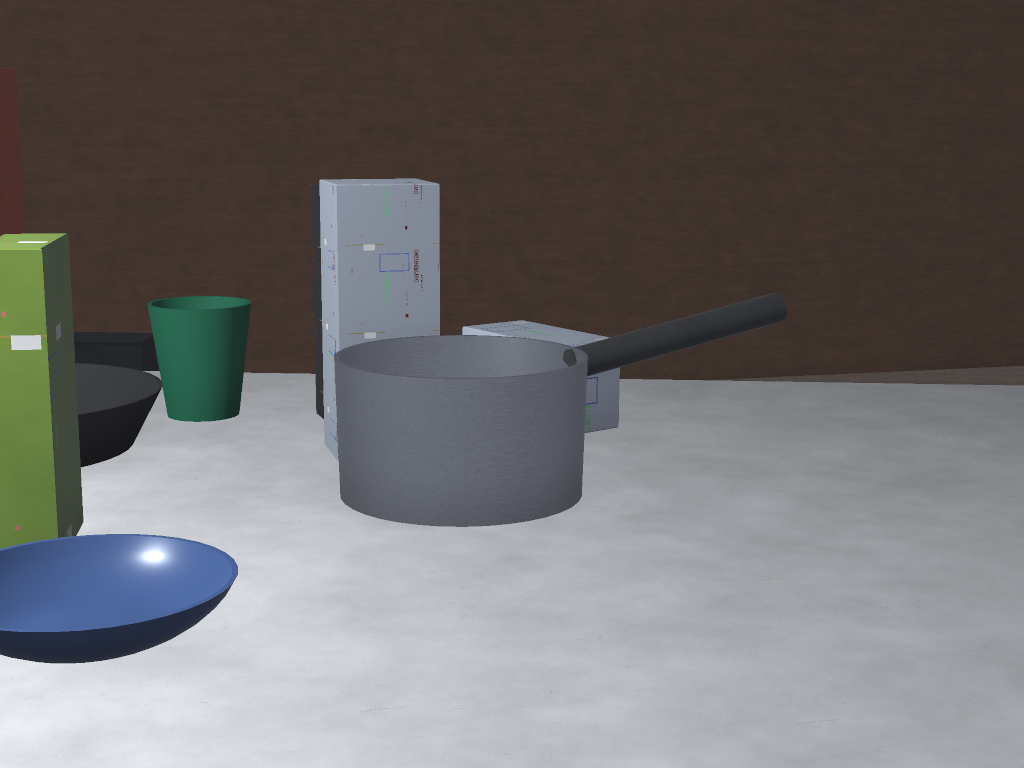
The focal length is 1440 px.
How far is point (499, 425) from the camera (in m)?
0.897
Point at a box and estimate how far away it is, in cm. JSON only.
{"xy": [37, 392], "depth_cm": 79.9}
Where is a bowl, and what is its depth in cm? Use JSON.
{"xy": [105, 594], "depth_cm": 76.0}
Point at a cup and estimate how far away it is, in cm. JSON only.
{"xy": [201, 354], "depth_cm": 117.9}
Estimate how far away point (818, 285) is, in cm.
490.6
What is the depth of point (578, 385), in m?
0.939
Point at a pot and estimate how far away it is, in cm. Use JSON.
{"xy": [490, 422], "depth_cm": 89.4}
